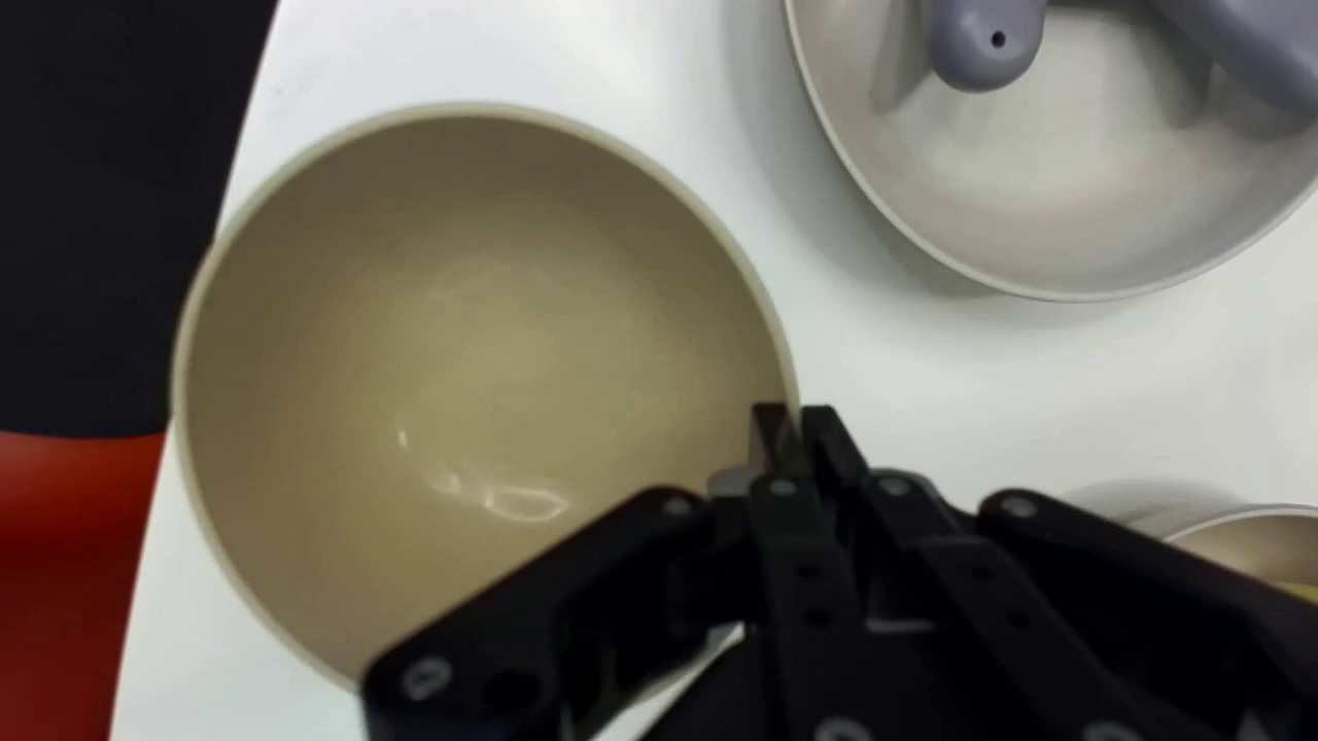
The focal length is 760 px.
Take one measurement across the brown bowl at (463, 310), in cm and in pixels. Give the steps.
Real size ≈ 13.6 cm
Edge pixels: (189, 499), (704, 207)
Size in the image = √((704 - 189)² + (499 - 207)²) = 592 px
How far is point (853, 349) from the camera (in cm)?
29.5
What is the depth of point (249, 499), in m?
0.19
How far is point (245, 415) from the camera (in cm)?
18.7
